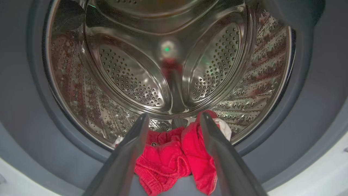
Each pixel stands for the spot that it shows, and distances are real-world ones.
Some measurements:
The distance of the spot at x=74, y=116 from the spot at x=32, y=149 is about three inches.
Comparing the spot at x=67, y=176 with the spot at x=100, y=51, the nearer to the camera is the spot at x=67, y=176.
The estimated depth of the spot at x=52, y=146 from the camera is six inches.
